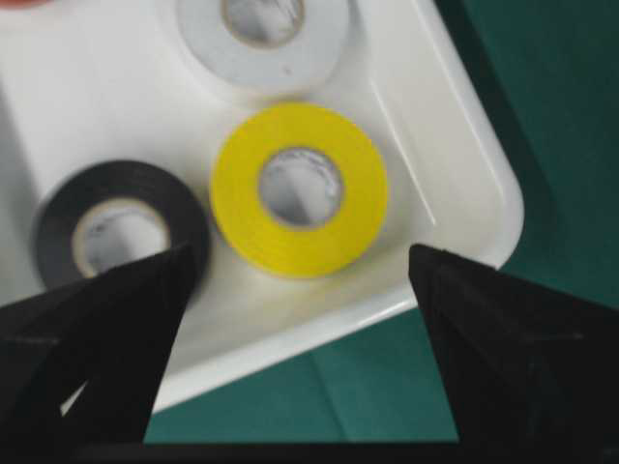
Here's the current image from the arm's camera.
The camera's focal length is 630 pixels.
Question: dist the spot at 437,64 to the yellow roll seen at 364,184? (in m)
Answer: roughly 0.058 m

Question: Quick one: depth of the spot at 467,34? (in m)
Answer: roughly 0.306 m

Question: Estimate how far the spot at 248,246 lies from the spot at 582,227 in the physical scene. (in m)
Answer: roughly 0.157 m

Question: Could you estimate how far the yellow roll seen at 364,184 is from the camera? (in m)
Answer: roughly 0.267 m

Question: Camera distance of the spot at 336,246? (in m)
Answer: roughly 0.260 m

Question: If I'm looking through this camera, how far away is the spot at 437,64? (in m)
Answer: roughly 0.261 m

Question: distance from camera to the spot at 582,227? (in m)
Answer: roughly 0.292 m

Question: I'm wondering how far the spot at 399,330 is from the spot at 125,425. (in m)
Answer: roughly 0.176 m

